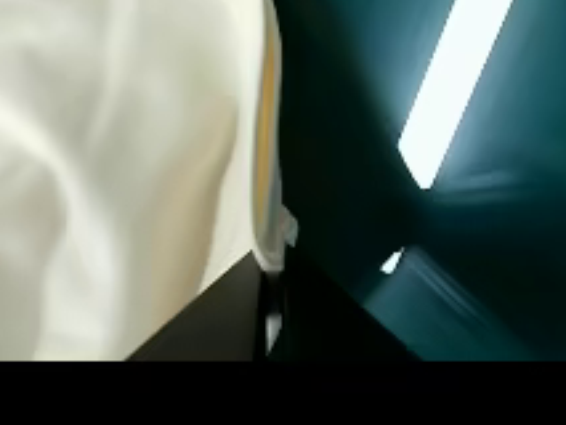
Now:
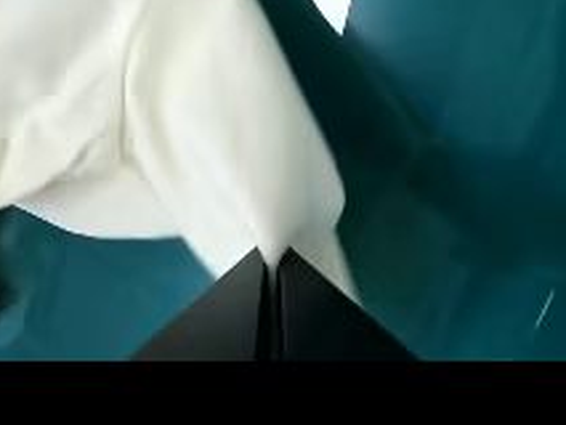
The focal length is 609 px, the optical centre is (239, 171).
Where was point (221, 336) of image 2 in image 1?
on the gripper
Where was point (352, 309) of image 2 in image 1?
on the gripper
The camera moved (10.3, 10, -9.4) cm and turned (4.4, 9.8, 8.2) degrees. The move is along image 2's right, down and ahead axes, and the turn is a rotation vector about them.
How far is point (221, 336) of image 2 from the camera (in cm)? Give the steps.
In image 1: it moves with the camera, so can't triangulate
Estimated depth ≈ 11.2 cm
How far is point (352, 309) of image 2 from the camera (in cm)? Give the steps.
In image 1: it moves with the camera, so can't triangulate
Estimated depth ≈ 12.6 cm
